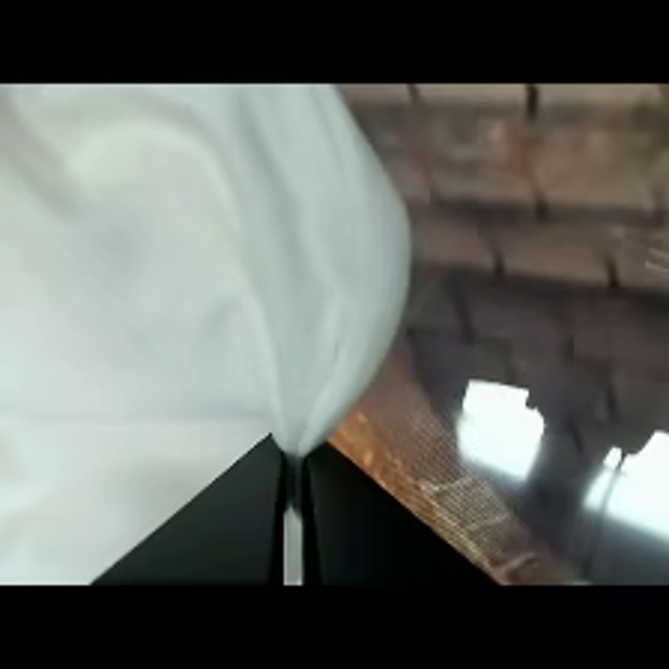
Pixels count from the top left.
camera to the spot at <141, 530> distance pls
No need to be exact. ~20 cm
